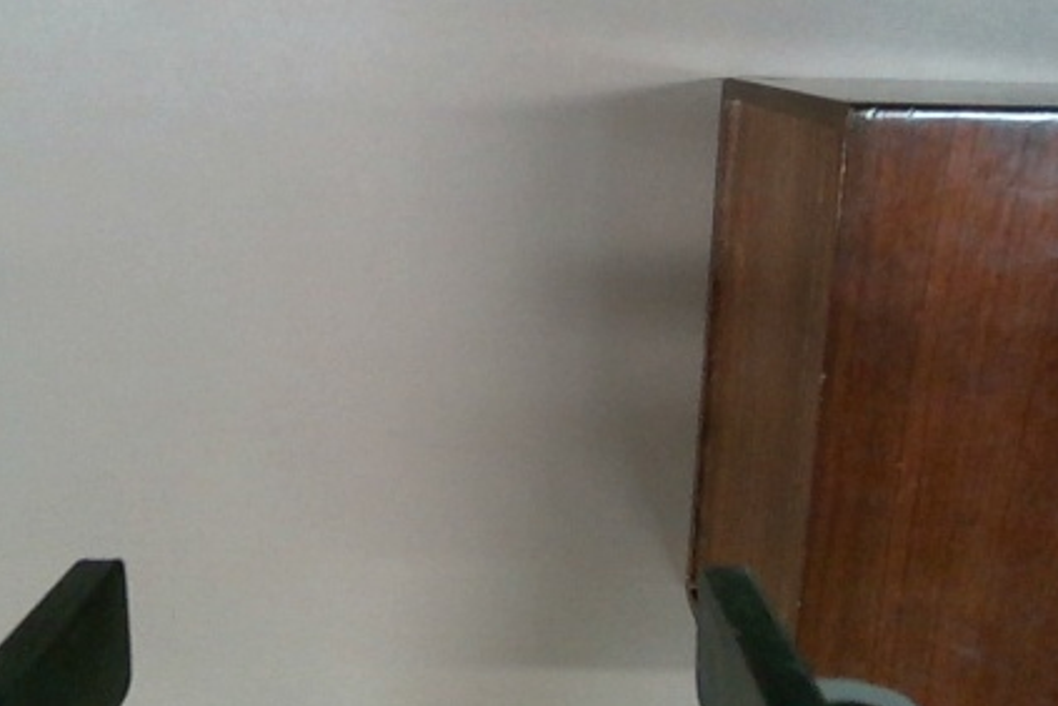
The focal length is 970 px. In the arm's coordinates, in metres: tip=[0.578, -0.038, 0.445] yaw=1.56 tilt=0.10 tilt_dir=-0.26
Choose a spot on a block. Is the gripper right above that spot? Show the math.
Block: at (984, 431)
Where the gripper would land: (474, 215)
Offset right in the image ≈ 0.221 m
Offset up in the image ≈ -0.066 m
Image right, in the arm's axes = (cos(yaw), sin(yaw)) = (cos(1.56), sin(1.56)) = (0.011, 1.000)
Image up, in the arm's axes = (-sin(yaw), cos(yaw)) = (-1.000, 0.011)
Move = offset right · image right + offset up · image up = 0.221 · (0.011, 1.000) + (-0.066) · (-1.000, 0.011) = (0.068, 0.220) m
Goal = tip + move = (0.578, -0.038) + (0.068, 0.220) = (0.646, 0.182) m
Distance to move = √(0.068² + 0.220²) = 0.230 m
Lined up (within 0.02 m)? 0.230 ≥ 0.02, so no
